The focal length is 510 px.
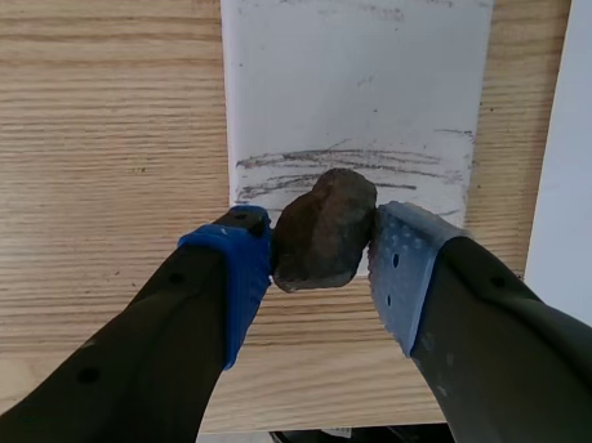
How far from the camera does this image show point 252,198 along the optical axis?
12.6cm

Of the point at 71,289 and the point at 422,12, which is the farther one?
the point at 71,289

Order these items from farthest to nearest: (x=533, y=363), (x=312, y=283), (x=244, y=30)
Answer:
(x=312, y=283) > (x=244, y=30) > (x=533, y=363)

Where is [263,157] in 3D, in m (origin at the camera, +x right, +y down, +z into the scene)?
(-0.008, -0.015, 0.122)

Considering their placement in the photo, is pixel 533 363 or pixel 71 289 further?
pixel 71 289

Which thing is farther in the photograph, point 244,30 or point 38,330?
point 38,330

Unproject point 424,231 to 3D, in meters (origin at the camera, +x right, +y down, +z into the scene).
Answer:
(0.028, 0.002, 0.113)

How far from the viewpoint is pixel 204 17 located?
0.120 metres

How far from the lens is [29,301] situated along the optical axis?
14.4 cm

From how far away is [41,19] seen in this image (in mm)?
117

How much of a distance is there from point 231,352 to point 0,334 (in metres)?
0.079

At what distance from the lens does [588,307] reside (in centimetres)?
16.2

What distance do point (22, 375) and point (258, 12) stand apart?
0.128 m

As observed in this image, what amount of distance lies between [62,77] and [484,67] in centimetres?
10.1

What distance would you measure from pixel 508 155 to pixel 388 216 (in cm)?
4.3

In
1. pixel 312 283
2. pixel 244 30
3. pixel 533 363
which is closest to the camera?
pixel 533 363

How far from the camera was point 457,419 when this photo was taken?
10.5 centimetres

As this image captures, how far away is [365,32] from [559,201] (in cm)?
7.8

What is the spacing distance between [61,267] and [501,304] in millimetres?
114

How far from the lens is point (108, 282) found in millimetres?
144

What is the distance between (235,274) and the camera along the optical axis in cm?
11.1

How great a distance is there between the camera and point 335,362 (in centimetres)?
16.2

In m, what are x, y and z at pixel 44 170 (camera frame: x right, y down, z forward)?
(-0.066, -0.013, 0.130)
